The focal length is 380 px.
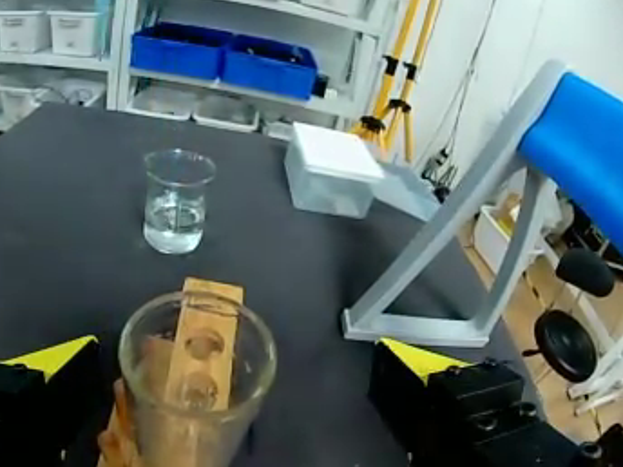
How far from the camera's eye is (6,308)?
230 mm

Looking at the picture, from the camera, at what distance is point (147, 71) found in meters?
1.490

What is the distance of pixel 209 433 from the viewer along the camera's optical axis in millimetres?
66

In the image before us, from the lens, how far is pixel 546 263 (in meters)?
2.310

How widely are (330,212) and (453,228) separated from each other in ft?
0.764

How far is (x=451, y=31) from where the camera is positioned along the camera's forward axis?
2045 millimetres

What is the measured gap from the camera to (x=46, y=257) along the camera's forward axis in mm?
287

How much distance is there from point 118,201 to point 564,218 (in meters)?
3.037

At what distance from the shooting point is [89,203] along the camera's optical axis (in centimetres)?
36.4

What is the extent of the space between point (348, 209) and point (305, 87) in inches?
50.45

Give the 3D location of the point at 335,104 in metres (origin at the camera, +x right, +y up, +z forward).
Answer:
(0.130, 0.610, 1.750)

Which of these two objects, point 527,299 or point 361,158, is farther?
point 527,299

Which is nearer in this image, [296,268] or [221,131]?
[296,268]

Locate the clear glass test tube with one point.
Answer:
[194,422]

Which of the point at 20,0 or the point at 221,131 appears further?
the point at 20,0

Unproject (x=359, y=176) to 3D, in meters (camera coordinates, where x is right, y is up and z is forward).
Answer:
(0.059, 0.068, 0.459)

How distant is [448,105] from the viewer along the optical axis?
7.698 feet

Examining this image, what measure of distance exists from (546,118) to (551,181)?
6.2 cm
